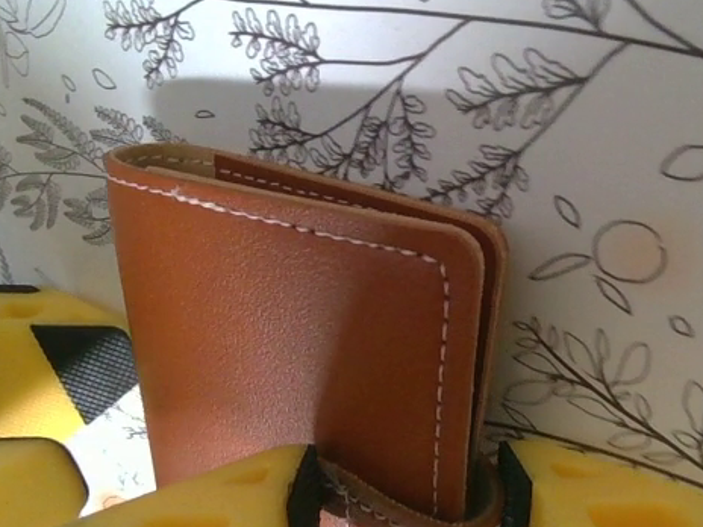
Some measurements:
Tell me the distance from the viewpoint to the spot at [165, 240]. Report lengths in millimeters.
around 97mm
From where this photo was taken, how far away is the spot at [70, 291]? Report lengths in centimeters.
around 17.0cm
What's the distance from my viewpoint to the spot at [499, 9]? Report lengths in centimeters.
around 7.2cm
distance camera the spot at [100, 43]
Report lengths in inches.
around 4.8in
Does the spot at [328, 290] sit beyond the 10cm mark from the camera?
no
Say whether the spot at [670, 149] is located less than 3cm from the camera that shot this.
no
